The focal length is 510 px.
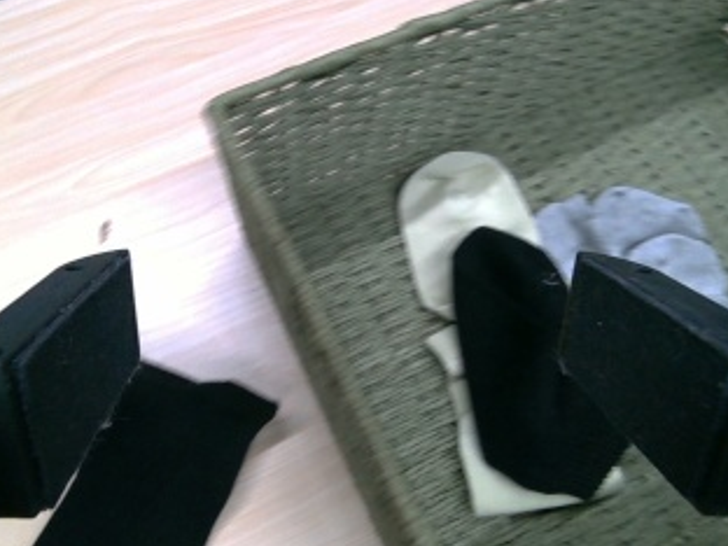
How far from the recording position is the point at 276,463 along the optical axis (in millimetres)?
270

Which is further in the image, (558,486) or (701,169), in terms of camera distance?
(701,169)

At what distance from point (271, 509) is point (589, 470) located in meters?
0.159

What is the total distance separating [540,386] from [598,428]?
0.107 ft

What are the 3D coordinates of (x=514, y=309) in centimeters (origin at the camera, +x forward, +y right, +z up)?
(26.6, 7.6, -1.8)

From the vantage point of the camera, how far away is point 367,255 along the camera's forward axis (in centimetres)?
31.0

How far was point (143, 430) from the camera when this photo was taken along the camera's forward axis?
0.858 feet

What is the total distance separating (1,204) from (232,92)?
0.206 metres

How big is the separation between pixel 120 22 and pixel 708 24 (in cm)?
42.1

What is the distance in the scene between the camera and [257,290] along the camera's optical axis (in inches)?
11.89

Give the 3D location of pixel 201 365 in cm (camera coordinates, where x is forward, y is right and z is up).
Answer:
(28.3, -9.3, -5.3)

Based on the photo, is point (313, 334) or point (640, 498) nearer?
point (313, 334)

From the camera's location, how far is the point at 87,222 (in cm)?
30.6

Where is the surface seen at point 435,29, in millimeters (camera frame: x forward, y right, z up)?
(233, 32, 111)

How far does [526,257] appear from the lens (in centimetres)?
27.9

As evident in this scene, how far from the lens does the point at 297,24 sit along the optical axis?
1.238 ft

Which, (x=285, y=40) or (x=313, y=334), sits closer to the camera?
(x=313, y=334)

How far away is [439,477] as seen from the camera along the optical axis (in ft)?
0.891

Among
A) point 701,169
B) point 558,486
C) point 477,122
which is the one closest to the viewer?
point 558,486

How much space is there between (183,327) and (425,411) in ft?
0.482

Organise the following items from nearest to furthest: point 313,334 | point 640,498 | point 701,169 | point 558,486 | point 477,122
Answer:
point 313,334 → point 558,486 → point 640,498 → point 477,122 → point 701,169

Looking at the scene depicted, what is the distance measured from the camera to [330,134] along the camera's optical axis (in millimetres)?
264

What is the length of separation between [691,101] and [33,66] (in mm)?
468
